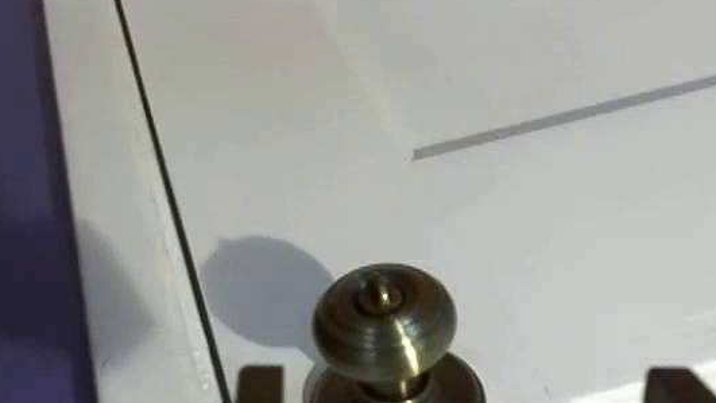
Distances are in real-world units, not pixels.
Operator: How far are the point at x=244, y=334 and the point at x=593, y=239 from each other? A rough figure will do.
Robot: 166 mm
Operator: So which is further, the point at x=244, y=334 or the point at x=549, y=51?
Robot: the point at x=549, y=51
Operator: Which is farther away in this picture, the point at x=482, y=51 or the point at x=335, y=254?
Robot: the point at x=482, y=51
